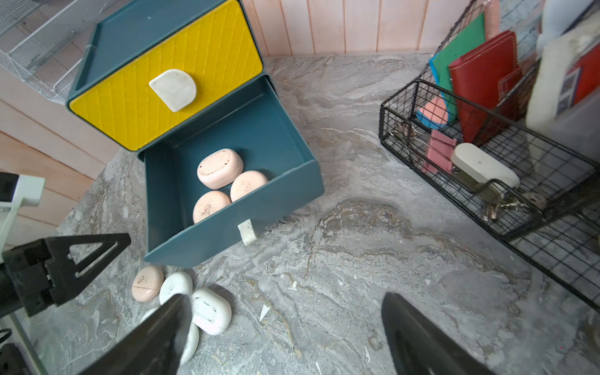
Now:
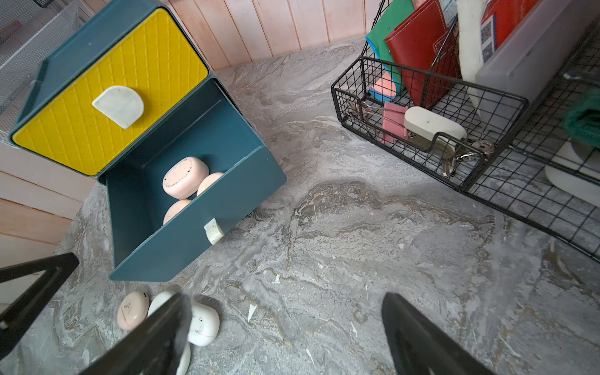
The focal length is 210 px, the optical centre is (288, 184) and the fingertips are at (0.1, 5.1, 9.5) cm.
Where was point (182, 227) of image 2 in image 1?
[220, 223]
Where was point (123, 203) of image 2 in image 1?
[157, 182]
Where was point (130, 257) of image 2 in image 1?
[165, 244]
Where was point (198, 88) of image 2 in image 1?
[249, 83]
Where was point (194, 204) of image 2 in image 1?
[236, 205]
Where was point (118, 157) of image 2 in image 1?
[160, 138]
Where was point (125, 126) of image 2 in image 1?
[174, 109]
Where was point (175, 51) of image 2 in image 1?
[236, 43]
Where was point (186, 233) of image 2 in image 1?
[221, 229]
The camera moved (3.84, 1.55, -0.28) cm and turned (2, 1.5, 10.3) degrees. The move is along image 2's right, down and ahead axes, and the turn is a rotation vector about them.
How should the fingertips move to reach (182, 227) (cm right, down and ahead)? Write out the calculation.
Match in image 1: (220, 223)
Lens distortion: small
With the camera's turn undone = (220, 223) rotated by (-2, -1.5, -10.3) degrees = (222, 243)
Disparity in x = 222 - 182 = 40 px
Pixels from centre = 222 - 288 = -66 px
Depth = (focal length * move right - pixels from centre * move ahead) / disparity = (210 * 3.84 - (-66) * (-0.28)) / 40 = (806.4 - 18.48) / 40 = 787.92 / 40 = 19.7 cm
Right of the camera ≈ -9.8 cm
Down from the camera ≈ 3.7 cm
Offset = (right, down, depth) - fingertips = (-9.8, 3.7, 19.7) - (0.1, 5.1, 9.5) = (-9.9, -1.4, 10.2) cm
If I closed now, would that point be between the fingertips? no
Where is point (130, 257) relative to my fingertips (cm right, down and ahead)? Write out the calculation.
Match in image 1: (165, 244)
Lens distortion: small
With the camera's turn undone = (165, 244) rotated by (-2, -1.5, -10.3) degrees = (170, 275)
Disparity in x = 170 - 130 = 40 px
Pixels from centre = 170 - 288 = -118 px
Depth = (focal length * move right - pixels from centre * move ahead) / disparity = (210 * 3.84 - (-118) * (-0.28)) / 40 = (806.4 - 33.04) / 40 = 773.36 / 40 = 19.3 cm
Right of the camera ≈ -14.5 cm
Down from the camera ≈ 6.3 cm
Offset = (right, down, depth) - fingertips = (-14.5, 6.3, 19.3) - (0.1, 5.1, 9.5) = (-14.6, 1.2, 9.8) cm
If I closed now, would that point be between the fingertips? no
